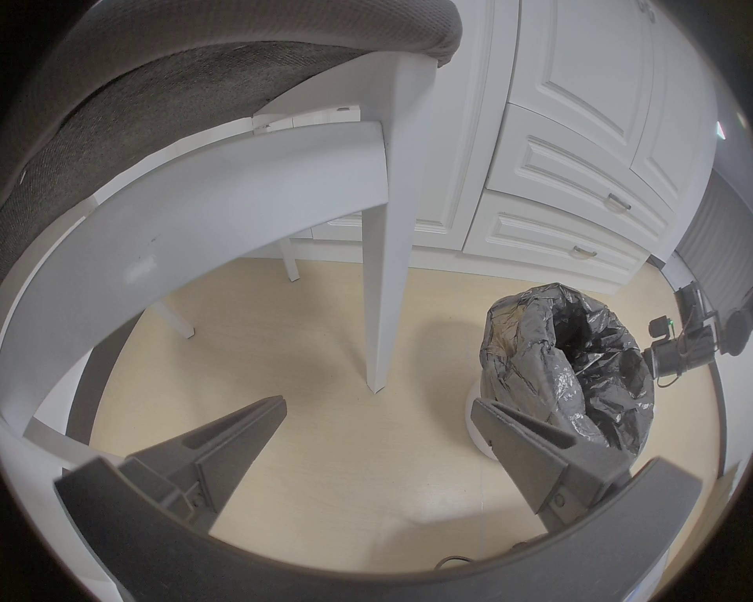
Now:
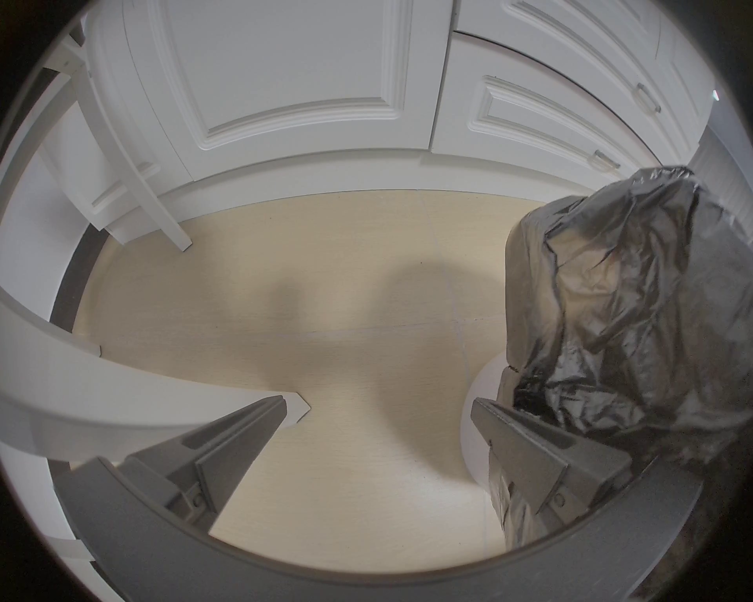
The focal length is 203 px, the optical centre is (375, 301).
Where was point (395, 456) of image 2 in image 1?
[429, 419]
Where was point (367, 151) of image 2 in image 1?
[425, 247]
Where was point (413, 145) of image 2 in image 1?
[453, 247]
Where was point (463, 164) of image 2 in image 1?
[481, 259]
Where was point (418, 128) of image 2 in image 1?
[456, 239]
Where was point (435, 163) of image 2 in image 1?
[464, 257]
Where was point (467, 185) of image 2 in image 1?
[482, 271]
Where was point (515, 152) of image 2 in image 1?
[514, 252]
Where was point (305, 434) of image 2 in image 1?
[379, 401]
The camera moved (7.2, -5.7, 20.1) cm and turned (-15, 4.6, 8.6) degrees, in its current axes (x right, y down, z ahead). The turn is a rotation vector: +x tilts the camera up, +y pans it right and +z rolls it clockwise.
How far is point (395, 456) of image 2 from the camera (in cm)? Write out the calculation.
In image 1: (429, 419)
Lens distortion: too large to triangulate
Estimated depth ≈ 18.1 cm
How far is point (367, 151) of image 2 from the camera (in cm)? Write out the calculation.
In image 1: (425, 247)
Lens distortion: too large to triangulate
Estimated depth ≈ 27.2 cm
